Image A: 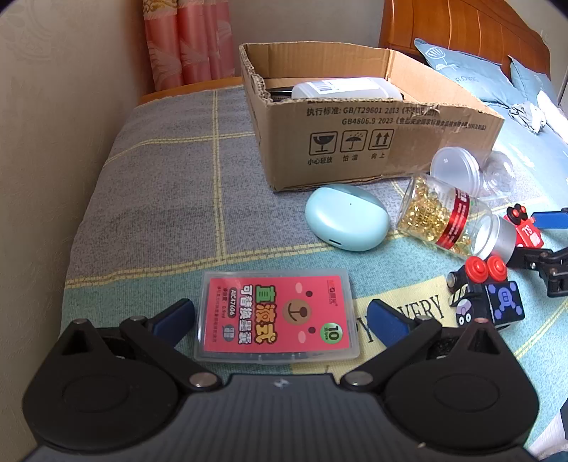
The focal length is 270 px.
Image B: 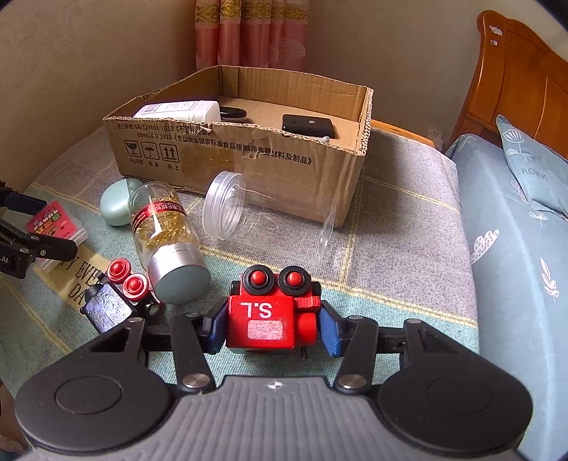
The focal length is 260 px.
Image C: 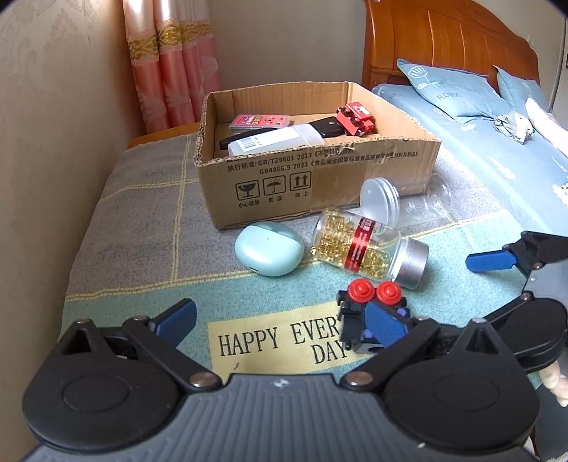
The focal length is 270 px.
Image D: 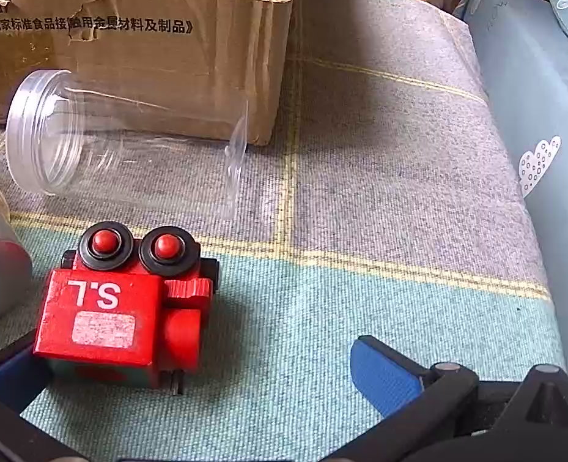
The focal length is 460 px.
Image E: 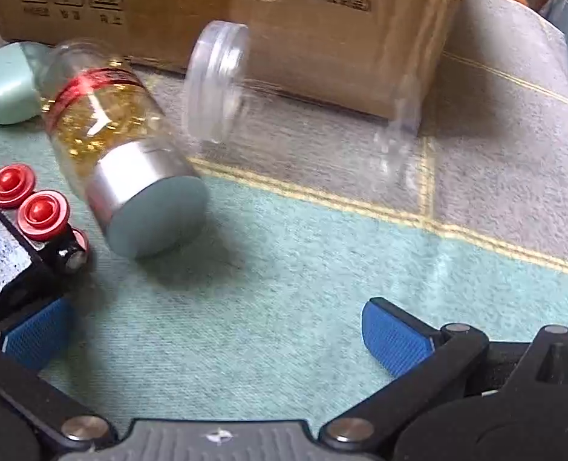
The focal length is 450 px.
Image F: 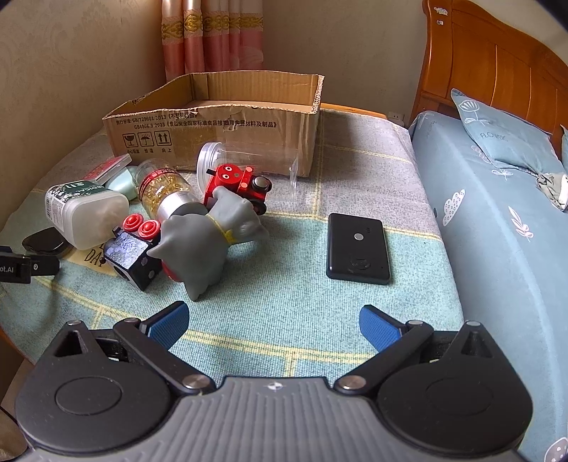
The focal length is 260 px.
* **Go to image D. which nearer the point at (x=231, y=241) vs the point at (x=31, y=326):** The point at (x=31, y=326).
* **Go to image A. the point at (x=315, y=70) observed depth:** 34.5 cm.
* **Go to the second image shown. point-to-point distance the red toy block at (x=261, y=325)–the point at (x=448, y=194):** 30.2 cm.
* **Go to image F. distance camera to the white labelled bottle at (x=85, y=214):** 17.7 cm.
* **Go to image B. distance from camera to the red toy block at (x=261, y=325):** 11.8 cm.
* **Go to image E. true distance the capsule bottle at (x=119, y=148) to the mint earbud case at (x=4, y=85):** 9.8 cm.
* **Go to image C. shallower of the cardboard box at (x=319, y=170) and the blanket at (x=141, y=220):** The cardboard box.
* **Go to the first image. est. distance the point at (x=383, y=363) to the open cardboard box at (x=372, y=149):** 16.5 cm.
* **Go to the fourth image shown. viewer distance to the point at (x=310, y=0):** 34.2 cm.
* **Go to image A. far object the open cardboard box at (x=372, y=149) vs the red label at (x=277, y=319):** The open cardboard box.
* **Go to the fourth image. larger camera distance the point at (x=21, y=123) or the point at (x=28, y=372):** The point at (x=21, y=123).
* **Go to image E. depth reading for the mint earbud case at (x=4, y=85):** 17.6 cm.
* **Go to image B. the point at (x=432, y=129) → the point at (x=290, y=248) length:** 123.0 cm.
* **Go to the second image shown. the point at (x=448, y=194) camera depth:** 28.6 cm.
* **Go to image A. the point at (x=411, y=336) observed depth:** 7.7 cm.
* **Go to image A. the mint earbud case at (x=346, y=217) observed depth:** 16.5 cm.
